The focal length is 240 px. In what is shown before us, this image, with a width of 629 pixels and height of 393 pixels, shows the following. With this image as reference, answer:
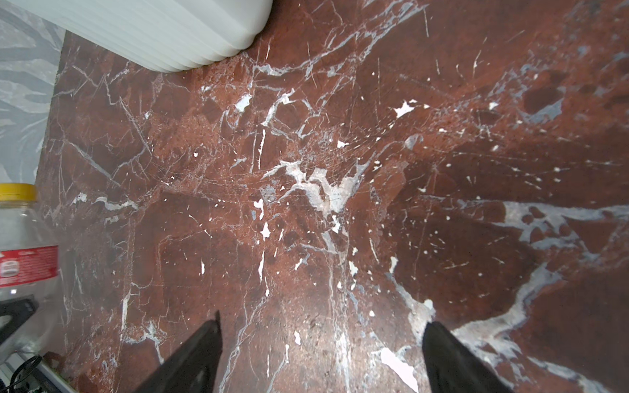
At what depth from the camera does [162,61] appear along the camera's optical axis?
255 millimetres

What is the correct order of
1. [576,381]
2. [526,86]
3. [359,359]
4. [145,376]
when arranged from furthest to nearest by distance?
[145,376] > [359,359] > [526,86] > [576,381]

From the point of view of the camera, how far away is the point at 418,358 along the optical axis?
148mm

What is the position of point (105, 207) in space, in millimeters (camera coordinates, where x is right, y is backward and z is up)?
(-293, -350, -13)

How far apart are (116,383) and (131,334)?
0.184ft

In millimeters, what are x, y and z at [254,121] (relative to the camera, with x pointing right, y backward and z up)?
(-57, -235, 67)

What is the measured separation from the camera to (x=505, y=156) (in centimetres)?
13.9

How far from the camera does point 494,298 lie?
5.27 inches

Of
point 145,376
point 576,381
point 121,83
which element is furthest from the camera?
point 121,83

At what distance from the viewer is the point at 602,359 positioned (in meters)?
0.113

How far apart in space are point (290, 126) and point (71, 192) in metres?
0.429

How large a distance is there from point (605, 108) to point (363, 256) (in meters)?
0.149

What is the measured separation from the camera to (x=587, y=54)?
0.417 ft

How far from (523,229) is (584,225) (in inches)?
0.97

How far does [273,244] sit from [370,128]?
0.384 feet

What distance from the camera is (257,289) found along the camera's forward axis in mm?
210

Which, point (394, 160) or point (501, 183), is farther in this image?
point (394, 160)

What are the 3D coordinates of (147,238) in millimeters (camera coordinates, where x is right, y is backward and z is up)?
(-197, -294, -46)

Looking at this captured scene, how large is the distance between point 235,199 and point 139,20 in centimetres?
15.3

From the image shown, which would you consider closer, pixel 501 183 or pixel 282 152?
pixel 501 183

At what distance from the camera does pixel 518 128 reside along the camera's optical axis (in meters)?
0.137

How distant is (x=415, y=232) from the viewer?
157 millimetres
